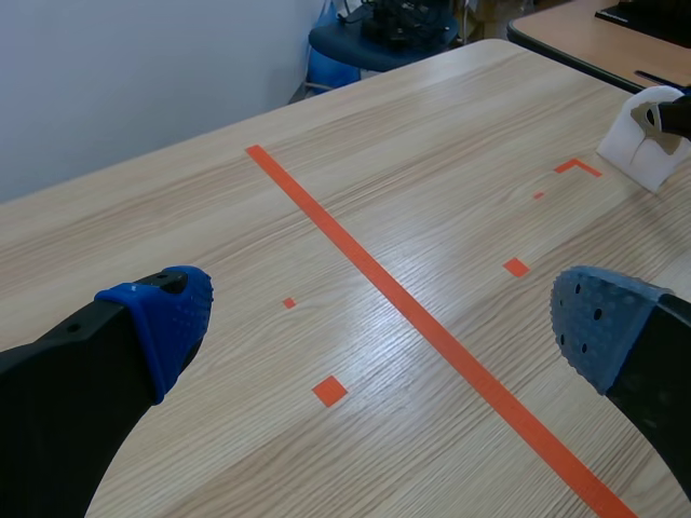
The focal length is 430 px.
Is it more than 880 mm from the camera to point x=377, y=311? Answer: No
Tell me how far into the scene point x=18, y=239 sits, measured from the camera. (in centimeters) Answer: 42.7 cm
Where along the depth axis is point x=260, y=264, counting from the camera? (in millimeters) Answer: 410 mm
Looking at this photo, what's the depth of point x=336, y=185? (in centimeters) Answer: 48.9 cm
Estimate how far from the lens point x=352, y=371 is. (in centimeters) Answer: 33.8 cm
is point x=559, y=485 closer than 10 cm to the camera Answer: No
